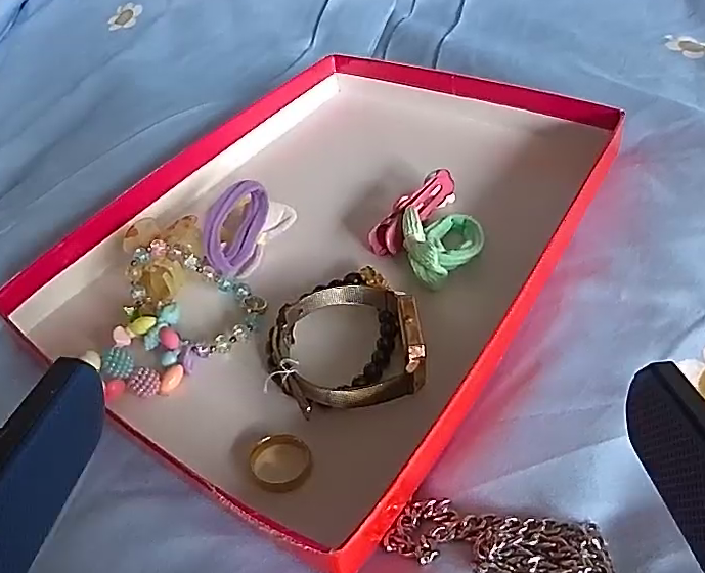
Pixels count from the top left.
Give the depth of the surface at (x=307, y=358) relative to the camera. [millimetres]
260 millimetres
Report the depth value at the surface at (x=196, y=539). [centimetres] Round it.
20 centimetres
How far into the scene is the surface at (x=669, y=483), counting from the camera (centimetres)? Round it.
9 centimetres
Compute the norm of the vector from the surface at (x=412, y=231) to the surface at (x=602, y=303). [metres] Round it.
0.09 metres
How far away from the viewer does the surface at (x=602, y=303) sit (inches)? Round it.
10 inches
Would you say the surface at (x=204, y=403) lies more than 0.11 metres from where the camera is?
yes
